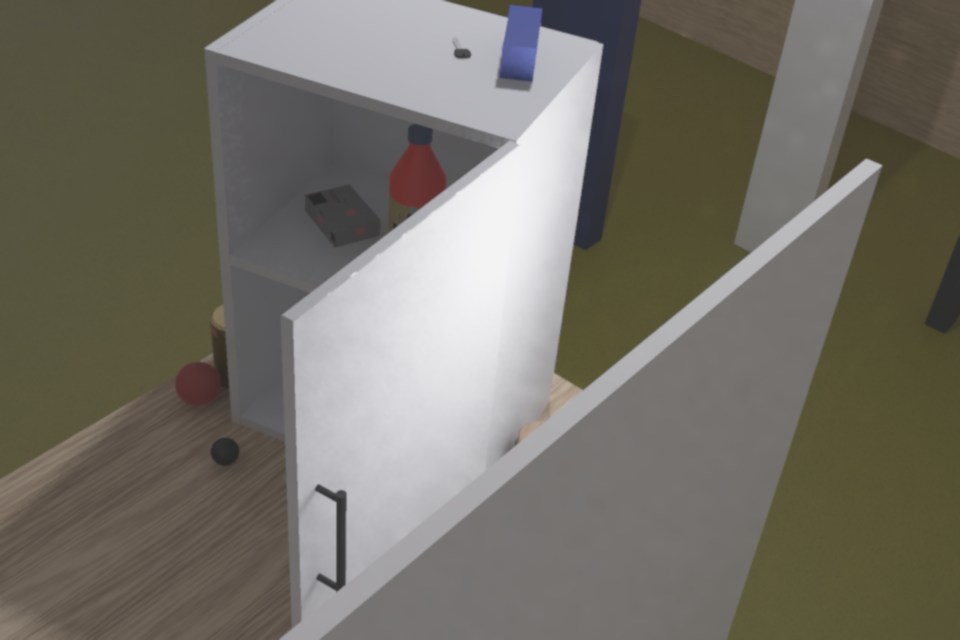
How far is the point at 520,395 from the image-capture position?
5.531 feet

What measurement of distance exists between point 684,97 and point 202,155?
176.8 centimetres

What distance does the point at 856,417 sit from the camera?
10.444 ft

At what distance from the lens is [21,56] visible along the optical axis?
14.306 feet

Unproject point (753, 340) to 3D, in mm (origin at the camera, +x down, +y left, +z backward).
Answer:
(22, -297, -1321)

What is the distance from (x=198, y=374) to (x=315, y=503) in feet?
2.03

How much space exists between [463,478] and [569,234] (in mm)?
363

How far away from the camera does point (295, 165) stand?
1.68 metres

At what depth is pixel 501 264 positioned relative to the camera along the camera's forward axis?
4.534 feet

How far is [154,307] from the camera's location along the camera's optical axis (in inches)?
130.71

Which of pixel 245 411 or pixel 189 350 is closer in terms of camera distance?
pixel 245 411

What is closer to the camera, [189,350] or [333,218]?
[333,218]

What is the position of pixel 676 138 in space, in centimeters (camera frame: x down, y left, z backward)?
(-63.4, -68.7, -425.2)

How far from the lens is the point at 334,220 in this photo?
162.4cm

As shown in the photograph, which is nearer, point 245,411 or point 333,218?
point 333,218

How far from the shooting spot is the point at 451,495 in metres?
1.54

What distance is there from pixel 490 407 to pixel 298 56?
488 millimetres
